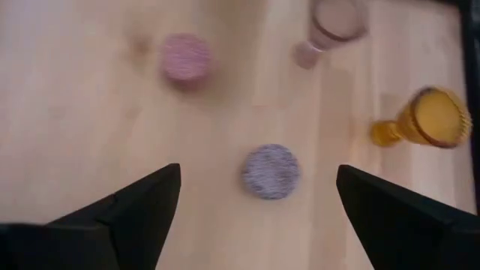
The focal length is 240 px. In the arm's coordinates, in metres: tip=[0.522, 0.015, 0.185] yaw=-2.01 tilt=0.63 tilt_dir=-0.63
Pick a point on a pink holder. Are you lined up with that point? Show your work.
Pink holder: pixel (186, 57)
Where the gripper would land, going straight down: (226, 189)
Gap right in the picture ≈ -0.053 m
Gap up in the picture ≈ 0.148 m
Picture right, in the arm's axes = (cos(yaw), sin(yaw)) = (cos(-2.01), sin(-2.01)) = (-0.425, -0.905)
Picture up, in the arm's axes = (-sin(yaw), cos(yaw)) = (0.905, -0.425)
Move = gap right × picture right + gap up × picture up = -0.053 × (-0.425, -0.905) + 0.148 × (0.905, -0.425) = (0.156, -0.015) m
New position = tip + move = (0.522, 0.015) + (0.156, -0.015) = (0.678, 0.000) m
Distance to move = √(0.156² + (-0.015)²) = 0.157 m
Lined up (within 0.02 m)? 0.157 ≥ 0.02, so no
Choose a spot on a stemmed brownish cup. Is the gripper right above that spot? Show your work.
Stemmed brownish cup: pixel (334, 22)
Where the gripper would land, going straight down: (226, 189)
Gap right in the picture ≈ 0.110 m
Gap up in the picture ≈ 0.179 m
Picture right, in the arm's axes = (cos(yaw), sin(yaw)) = (cos(-2.01), sin(-2.01)) = (-0.425, -0.905)
Picture up, in the arm's axes = (-sin(yaw), cos(yaw)) = (0.905, -0.425)
Move = gap right × picture right + gap up × picture up = 0.110 × (-0.425, -0.905) + 0.179 × (0.905, -0.425) = (0.115, -0.176) m
New position = tip + move = (0.522, 0.015) + (0.115, -0.176) = (0.637, -0.161) m
Distance to move = √(0.115² + (-0.176)²) = 0.210 m
Lined up (within 0.02 m)? 0.210 ≥ 0.02, so no
